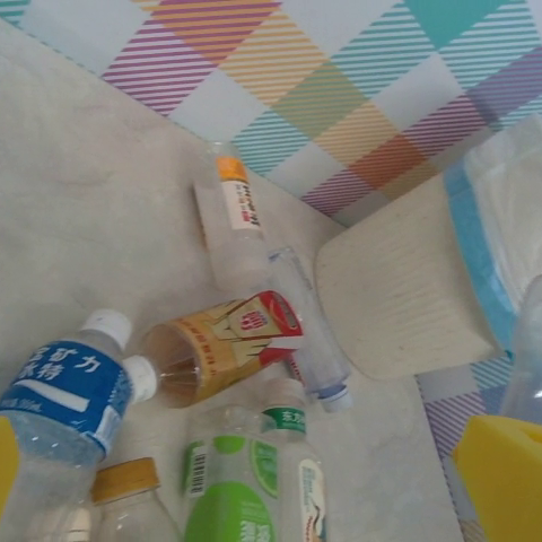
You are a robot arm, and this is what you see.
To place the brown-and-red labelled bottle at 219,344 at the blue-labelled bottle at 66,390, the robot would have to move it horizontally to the left in the image.
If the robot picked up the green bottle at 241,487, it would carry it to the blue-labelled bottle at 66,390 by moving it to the left in the frame.
